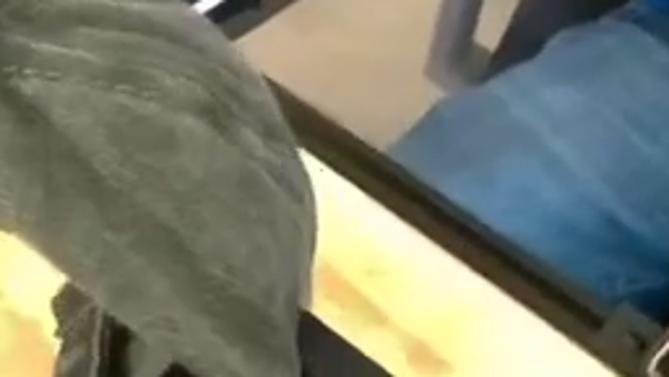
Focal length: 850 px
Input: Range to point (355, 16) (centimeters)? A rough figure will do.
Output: Estimated at 183 cm.
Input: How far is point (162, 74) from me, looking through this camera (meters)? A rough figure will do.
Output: It's roughly 0.10 m from the lens.
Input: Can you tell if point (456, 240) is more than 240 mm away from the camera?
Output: yes
